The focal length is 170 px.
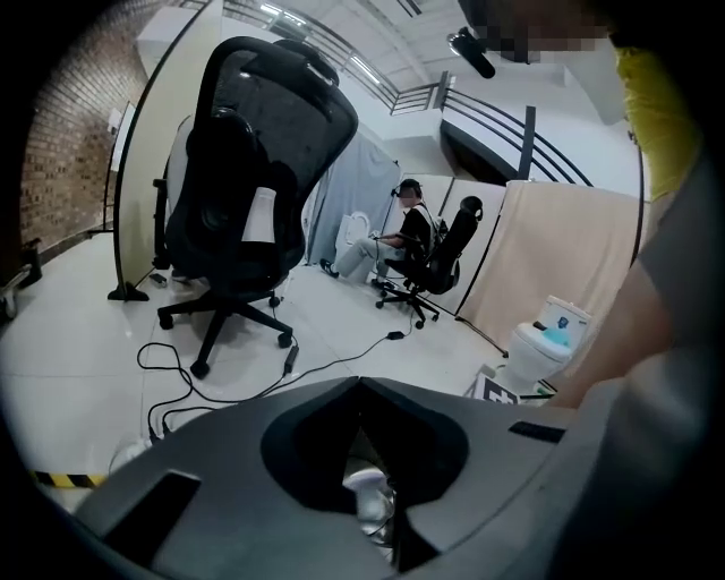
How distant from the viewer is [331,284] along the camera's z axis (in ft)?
5.439

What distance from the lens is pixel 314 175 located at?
0.499 m

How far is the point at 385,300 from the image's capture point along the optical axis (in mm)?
1459

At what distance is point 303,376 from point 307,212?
162.6 cm

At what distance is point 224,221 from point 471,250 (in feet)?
7.301

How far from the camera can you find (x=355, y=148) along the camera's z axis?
1.678m

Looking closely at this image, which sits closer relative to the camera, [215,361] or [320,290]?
[215,361]

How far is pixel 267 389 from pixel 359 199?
2166mm

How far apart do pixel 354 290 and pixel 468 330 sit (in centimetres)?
128.3

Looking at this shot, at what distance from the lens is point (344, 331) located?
3.382 feet

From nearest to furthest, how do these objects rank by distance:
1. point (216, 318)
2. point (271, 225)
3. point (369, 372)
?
1. point (271, 225)
2. point (216, 318)
3. point (369, 372)

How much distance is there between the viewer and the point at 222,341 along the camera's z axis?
65.8cm

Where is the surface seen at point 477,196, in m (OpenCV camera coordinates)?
(1.421, -1.153, 1.725)

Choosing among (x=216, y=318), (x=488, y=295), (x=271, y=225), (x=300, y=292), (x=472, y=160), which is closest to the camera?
(x=271, y=225)

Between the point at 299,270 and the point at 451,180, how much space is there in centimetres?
226.4

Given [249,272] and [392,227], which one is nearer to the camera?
[249,272]

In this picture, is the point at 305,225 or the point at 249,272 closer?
the point at 249,272

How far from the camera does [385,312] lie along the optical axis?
145.1 cm

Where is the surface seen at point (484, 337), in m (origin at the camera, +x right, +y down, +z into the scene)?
(1.273, 0.496, 1.533)

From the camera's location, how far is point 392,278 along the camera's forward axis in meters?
2.314

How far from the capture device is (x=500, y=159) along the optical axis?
154.4 cm

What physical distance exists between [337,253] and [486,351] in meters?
1.884

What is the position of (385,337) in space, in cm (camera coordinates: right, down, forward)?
(15.3, 31.1, 108.9)
